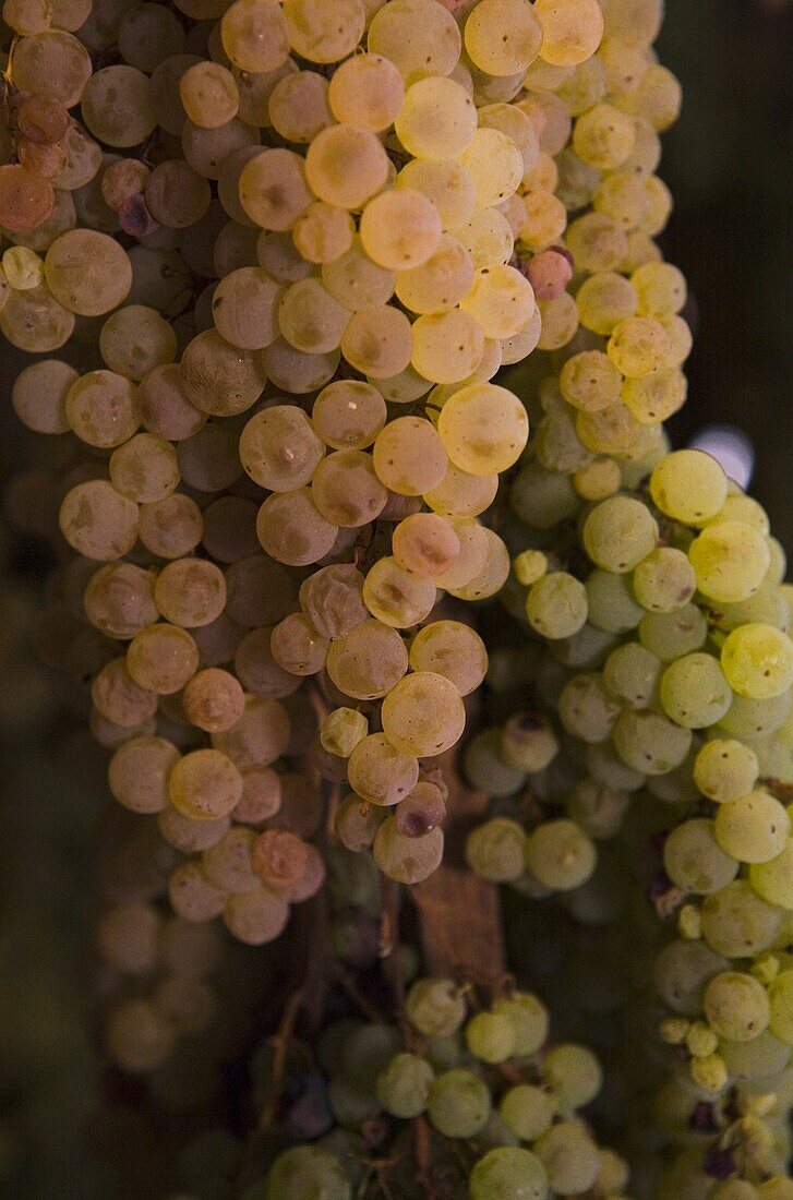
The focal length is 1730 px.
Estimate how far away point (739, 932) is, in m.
0.339
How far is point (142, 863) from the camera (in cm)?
37.1
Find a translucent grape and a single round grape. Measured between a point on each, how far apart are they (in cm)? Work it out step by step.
Translucent grape: at (423, 715), depth ≈ 30.1 cm
Single round grape: at (483, 429), depth ≈ 29.6 cm
Gap in the image plane ≈ 5.0 cm
Depth gap = 30.1 - 29.6 = 0.5 cm
Distance = sqrt(gap in the image plane^2 + depth gap^2) = sqrt(5.0^2 + 0.5^2) = 5.0 cm
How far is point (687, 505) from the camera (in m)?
0.333
